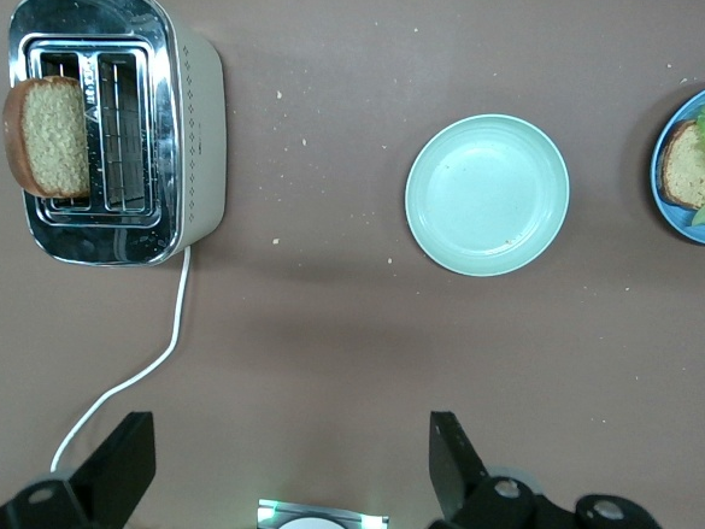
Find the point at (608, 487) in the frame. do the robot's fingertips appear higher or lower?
higher

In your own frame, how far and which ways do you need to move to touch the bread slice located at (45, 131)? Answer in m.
left: 0.228, up: 0.138, forward: 0.244

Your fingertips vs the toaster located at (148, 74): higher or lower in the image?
lower

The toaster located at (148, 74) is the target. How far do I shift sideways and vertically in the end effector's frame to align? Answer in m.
left: 0.143, up: 0.190

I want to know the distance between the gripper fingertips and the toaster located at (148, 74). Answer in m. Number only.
0.353

